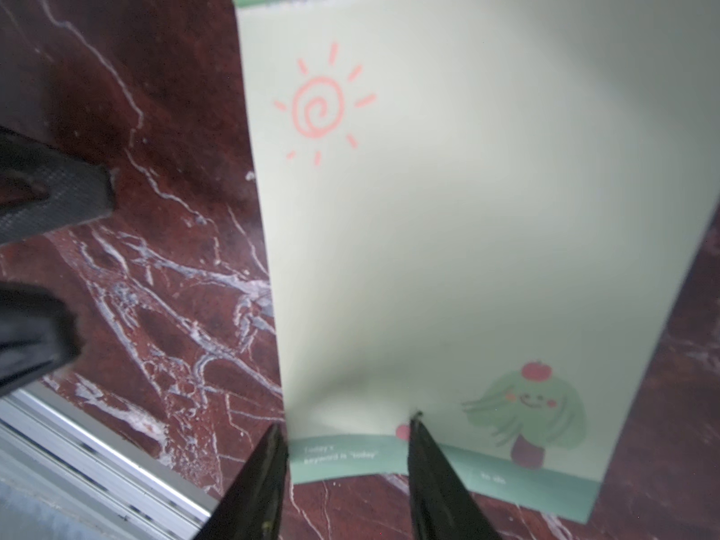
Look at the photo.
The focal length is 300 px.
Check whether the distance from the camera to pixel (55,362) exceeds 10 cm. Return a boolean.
False
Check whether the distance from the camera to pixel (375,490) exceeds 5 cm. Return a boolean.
True
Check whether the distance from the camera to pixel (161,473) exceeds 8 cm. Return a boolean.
True
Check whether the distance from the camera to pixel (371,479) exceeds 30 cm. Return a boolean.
False
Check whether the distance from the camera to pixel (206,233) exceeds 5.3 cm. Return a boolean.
True
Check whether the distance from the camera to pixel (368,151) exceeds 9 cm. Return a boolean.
False
